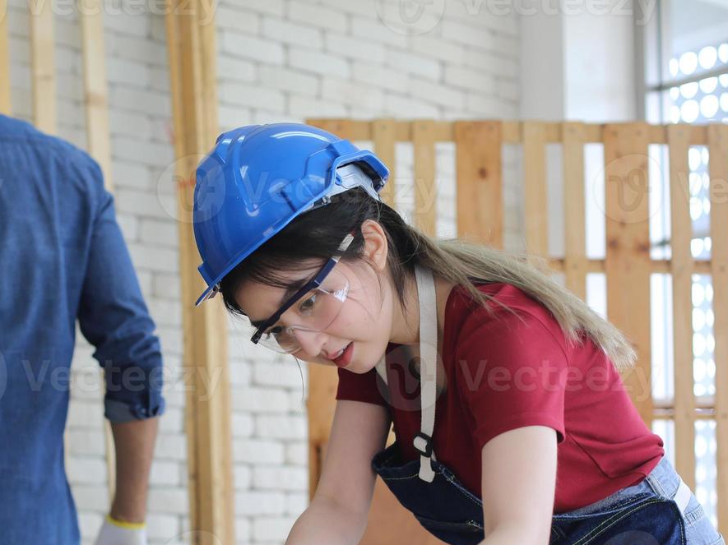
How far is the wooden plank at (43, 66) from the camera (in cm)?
302.5
